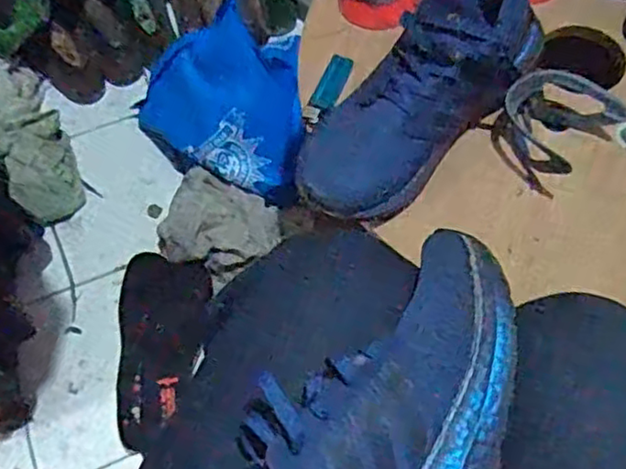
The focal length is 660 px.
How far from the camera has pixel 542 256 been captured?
1.827 feet

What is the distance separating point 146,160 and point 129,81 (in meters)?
0.163

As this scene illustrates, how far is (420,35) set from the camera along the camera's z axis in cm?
54.3

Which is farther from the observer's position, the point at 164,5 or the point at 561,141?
the point at 164,5

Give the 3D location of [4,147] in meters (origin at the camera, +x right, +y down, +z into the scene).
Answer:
(-0.413, -0.117, 0.891)

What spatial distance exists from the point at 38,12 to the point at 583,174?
81.7 centimetres

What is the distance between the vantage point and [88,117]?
1.075 metres

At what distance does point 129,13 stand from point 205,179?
0.335 metres

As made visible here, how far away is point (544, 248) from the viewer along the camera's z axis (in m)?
0.560

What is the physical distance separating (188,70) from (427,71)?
48.9 cm

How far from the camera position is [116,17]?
1.059 metres

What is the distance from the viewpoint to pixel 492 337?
333mm

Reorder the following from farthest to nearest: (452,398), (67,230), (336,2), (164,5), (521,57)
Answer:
(164,5)
(67,230)
(336,2)
(521,57)
(452,398)

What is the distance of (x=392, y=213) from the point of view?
56.9 cm

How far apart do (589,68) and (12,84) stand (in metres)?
0.817

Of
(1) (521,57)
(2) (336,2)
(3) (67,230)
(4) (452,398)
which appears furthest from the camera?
(3) (67,230)

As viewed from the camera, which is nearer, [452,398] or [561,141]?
[452,398]

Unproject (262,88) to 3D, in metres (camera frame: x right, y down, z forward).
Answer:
(-0.068, -0.197, 0.897)

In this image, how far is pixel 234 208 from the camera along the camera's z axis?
0.925 m

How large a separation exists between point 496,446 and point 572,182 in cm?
33.7

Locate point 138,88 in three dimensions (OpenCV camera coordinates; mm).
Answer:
(-288, -242, 1102)

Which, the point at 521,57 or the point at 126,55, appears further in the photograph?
the point at 126,55

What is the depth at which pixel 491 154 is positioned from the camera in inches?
23.82
